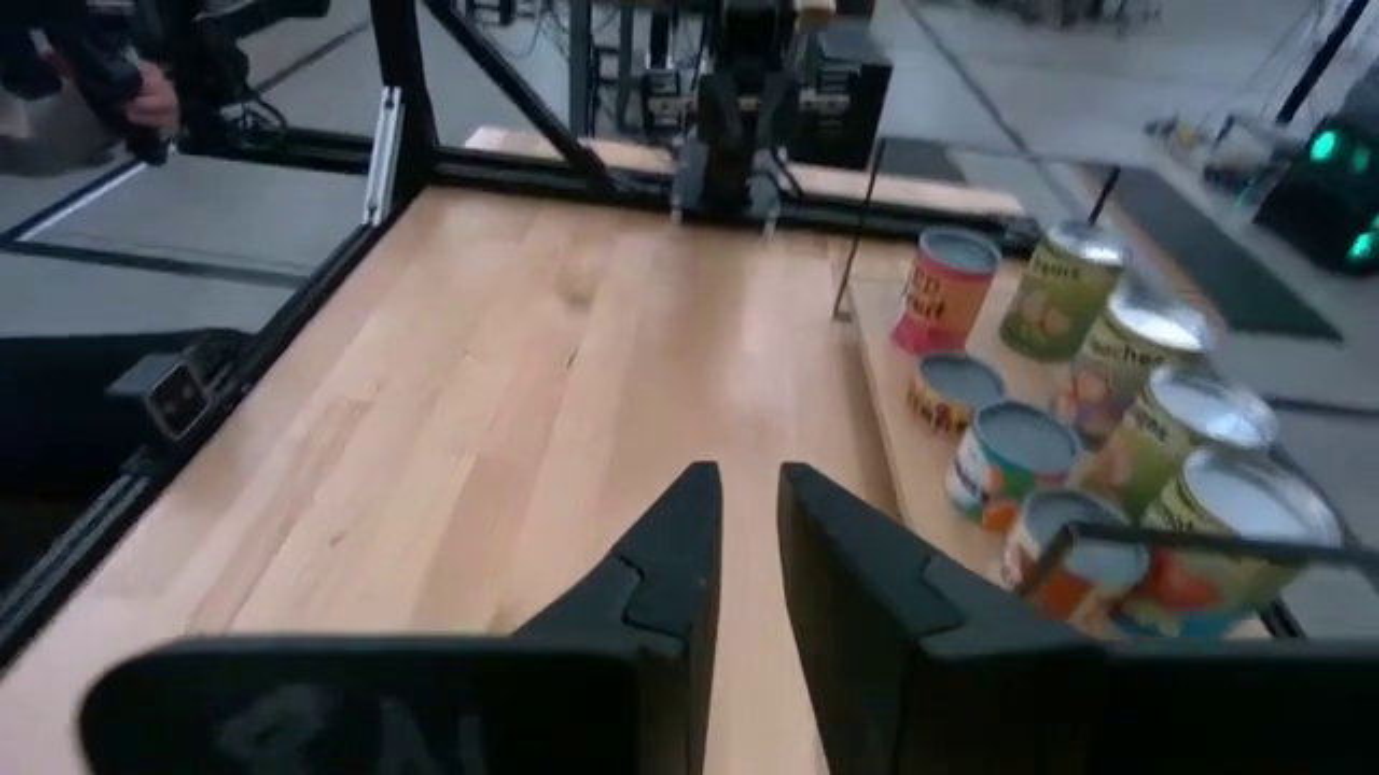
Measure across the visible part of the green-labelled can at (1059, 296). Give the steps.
True size ≈ 11.3 cm
Edge pixels: (1027, 357), (1096, 228)
Size in pixels = sqrt((1096 - 1027)^2 + (357 - 228)^2) = 146 px
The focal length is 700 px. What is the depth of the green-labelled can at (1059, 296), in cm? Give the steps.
Depth = focal length * true size / size in pixels = 700 * 11.3 / 146 = 54.2 cm
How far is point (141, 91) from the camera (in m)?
0.65
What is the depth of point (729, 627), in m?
0.41
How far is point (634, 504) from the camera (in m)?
0.48
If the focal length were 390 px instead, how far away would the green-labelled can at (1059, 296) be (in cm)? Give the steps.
Depth = focal length * true size / size in pixels = 390 * 11.3 / 146 = 30.2 cm
